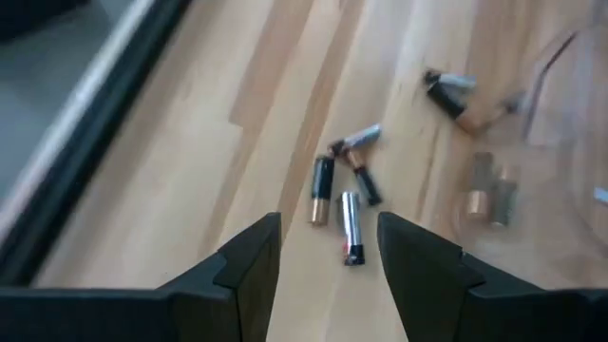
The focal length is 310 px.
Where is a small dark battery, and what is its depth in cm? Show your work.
Position in the image: (324, 162)
Endpoints: (318, 225), (325, 155)
Size in the image = √((325 − 318)² + (225 − 155)²) = 70 px
Real size ≈ 5.1 cm
Depth = focal length × real size / size in the image = 310 × 5.1 / 70 = 22.6 cm
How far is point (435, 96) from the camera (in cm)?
25.8
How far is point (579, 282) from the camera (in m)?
0.228
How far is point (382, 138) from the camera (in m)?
0.248
